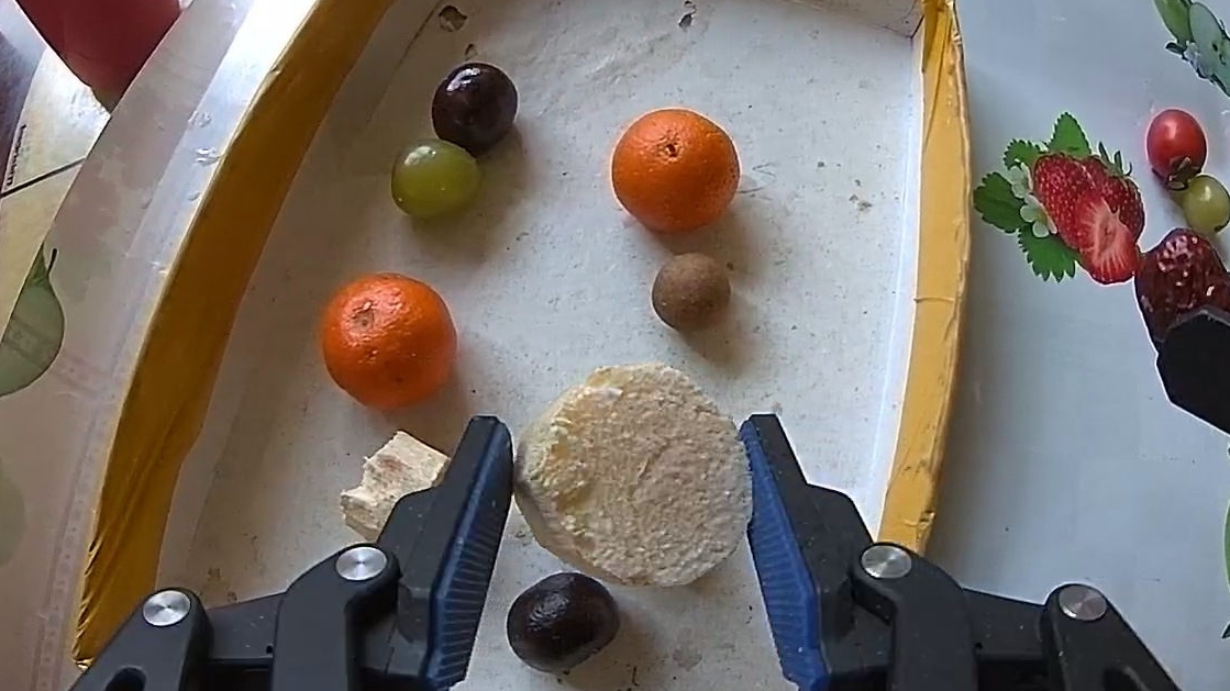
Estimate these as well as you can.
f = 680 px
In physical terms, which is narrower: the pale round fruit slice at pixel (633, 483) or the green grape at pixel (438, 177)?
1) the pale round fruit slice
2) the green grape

2)

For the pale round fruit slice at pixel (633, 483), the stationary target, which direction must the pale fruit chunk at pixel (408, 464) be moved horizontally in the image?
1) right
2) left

1)

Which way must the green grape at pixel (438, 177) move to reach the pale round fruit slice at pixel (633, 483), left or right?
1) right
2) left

1)

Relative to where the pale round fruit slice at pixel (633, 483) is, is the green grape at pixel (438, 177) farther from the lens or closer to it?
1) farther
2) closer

1)

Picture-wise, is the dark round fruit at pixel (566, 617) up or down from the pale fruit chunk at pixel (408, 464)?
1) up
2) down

2)

